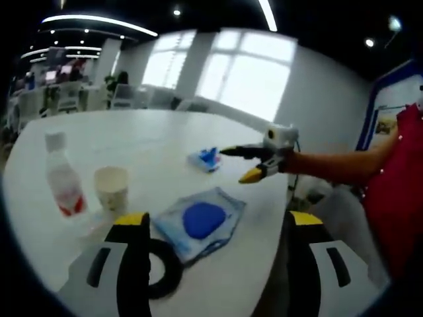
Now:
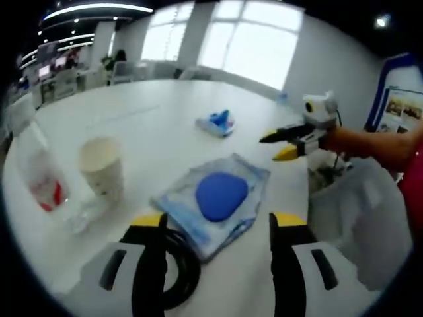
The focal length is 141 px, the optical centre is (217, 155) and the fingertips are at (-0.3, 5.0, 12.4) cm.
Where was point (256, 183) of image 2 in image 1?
[233, 212]
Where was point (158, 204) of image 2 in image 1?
[154, 222]
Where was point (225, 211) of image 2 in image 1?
[204, 231]
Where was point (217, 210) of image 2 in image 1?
[198, 230]
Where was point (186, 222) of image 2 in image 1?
[174, 237]
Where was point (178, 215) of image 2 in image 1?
[168, 231]
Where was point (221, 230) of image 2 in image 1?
[200, 245]
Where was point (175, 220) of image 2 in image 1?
[166, 235]
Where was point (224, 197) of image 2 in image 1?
[205, 221]
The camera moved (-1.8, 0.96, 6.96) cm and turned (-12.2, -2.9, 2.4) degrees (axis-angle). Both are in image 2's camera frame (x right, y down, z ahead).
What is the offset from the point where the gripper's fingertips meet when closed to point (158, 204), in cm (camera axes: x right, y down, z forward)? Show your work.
Same point in image 1: (154, 222)
Lens distortion: too large to triangulate
Depth ≈ 16.4 cm
Right of the camera ≈ -7.7 cm
Down from the camera ≈ 6.4 cm
From the fingertips = (right, down, depth) - fingertips = (-7.7, 6.4, 16.4) - (-0.3, 5.0, 12.4) = (-7.4, 1.4, 4.0) cm
Between the fingers? no
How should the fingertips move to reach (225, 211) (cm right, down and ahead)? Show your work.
Same point in image 1: (204, 231)
Lens distortion: too large to triangulate
Depth ≈ 19.7 cm
Right of the camera ≈ 1.1 cm
Down from the camera ≈ 8.2 cm
From the fingertips = (right, down, depth) - fingertips = (1.1, 8.2, 19.7) - (-0.3, 5.0, 12.4) = (1.4, 3.2, 7.3) cm
Between the fingers? no
